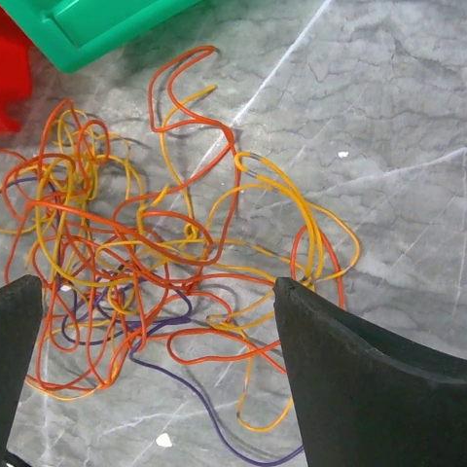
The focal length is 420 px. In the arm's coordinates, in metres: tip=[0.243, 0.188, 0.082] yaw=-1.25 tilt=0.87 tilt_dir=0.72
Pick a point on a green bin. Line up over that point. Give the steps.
Green bin: at (77, 29)
Going straight down, the gripper lands at: (222, 257)
Gap right in the picture ~ -0.054 m
Gap up in the picture ~ 0.106 m
Picture right, in the arm's axes = (cos(yaw), sin(yaw)) = (cos(-1.25), sin(-1.25)) = (0.315, -0.949)
Picture up, in the arm's axes = (-sin(yaw), cos(yaw)) = (0.949, 0.315)
Move = gap right * picture right + gap up * picture up = -0.054 * (0.315, -0.949) + 0.106 * (0.949, 0.315) = (0.084, 0.085) m
Target = tip + move = (0.243, 0.188) + (0.084, 0.085) = (0.327, 0.273) m
Length of the move = sqrt(0.084**2 + 0.085**2) = 0.120 m
Lined up before the move (within 0.02 m)? 0.120 >= 0.02, so no
